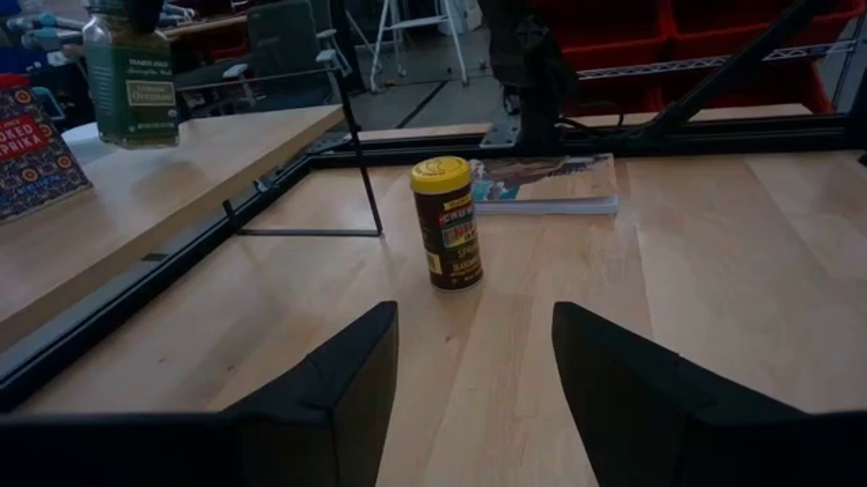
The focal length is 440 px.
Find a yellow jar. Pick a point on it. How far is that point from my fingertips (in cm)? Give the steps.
Where the fingertips would meet: at (477, 325), depth ≈ 11.0 cm
Yellow jar: at (447, 223), depth ≈ 35.6 cm
Forward = object depth − fingertip depth = 35.6 − 11.0 = 24.6 cm
Right of the fingertips ≈ -0.1 cm
Down from the fingertips ≈ -3.9 cm
Straight-line distance = √(forward² + right² + down²) = √(24.6² + (-0.1)² + (-3.9)²) = 24.9 cm
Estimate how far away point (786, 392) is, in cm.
25.5
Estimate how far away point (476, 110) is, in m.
3.36
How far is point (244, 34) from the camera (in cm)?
348.7
